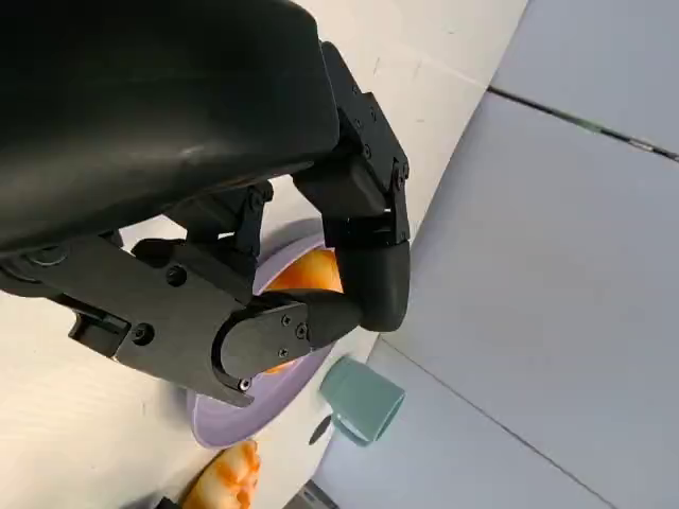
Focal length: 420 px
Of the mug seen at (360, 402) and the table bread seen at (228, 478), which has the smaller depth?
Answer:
table bread
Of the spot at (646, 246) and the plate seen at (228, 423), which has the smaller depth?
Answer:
plate seen at (228, 423)
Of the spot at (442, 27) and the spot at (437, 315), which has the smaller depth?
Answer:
spot at (442, 27)
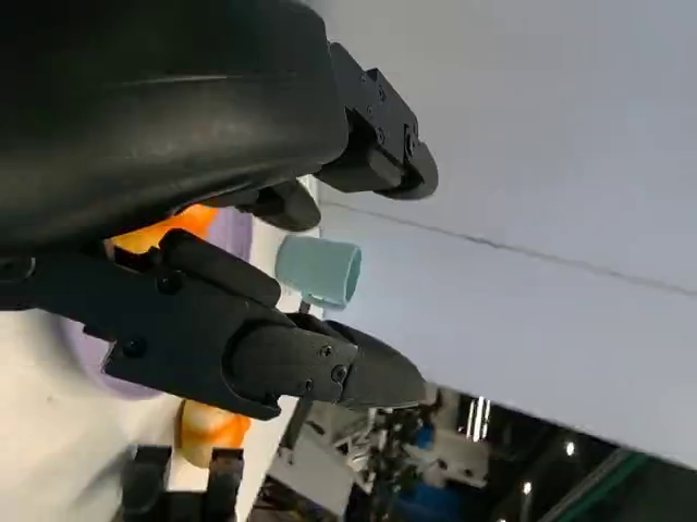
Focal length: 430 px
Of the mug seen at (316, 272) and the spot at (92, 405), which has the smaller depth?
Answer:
spot at (92, 405)
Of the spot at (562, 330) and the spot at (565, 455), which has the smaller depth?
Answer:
spot at (562, 330)
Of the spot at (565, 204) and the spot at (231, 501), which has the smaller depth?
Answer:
spot at (231, 501)
